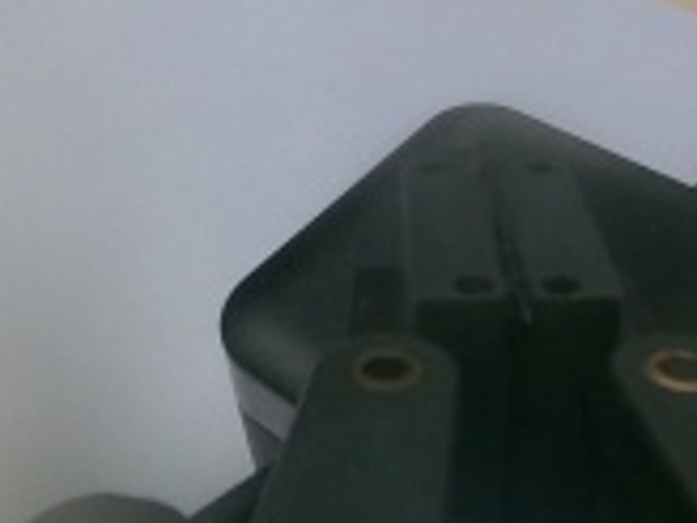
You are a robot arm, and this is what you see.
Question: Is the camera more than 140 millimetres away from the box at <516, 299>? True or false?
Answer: False.

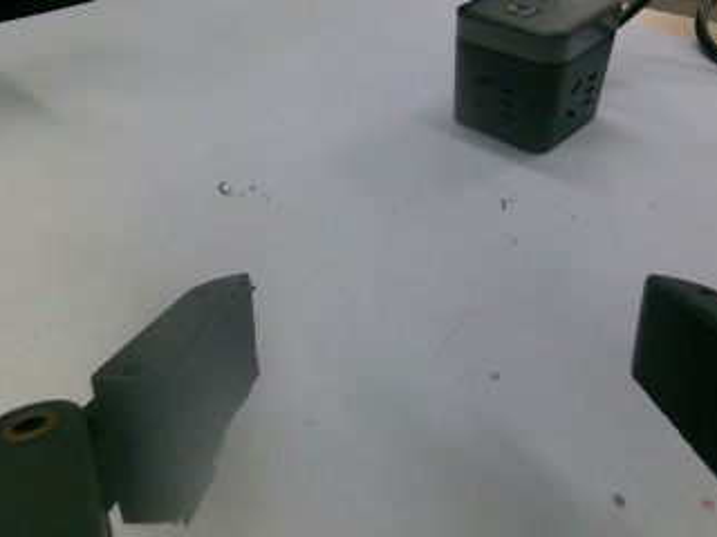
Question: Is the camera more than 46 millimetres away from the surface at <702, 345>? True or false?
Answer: True.

